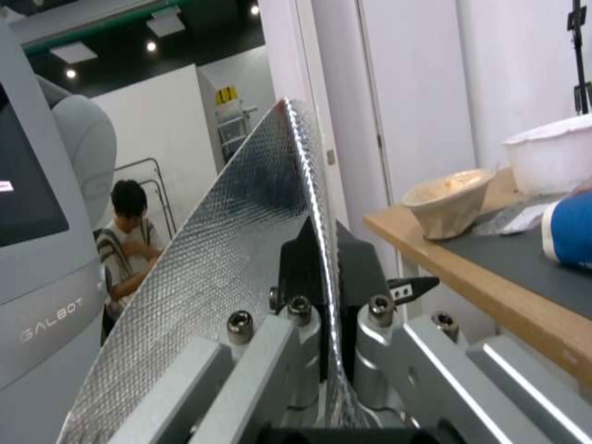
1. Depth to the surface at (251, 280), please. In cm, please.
Around 16.3 centimeters.
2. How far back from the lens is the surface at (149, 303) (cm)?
14.6 centimeters.
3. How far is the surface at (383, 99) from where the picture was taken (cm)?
The camera is 115.2 centimeters from the surface at (383, 99).
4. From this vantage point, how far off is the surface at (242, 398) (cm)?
6.5 centimeters or so.
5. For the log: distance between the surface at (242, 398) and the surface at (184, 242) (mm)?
approx 99 millimeters
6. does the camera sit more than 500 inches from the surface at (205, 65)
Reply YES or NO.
NO
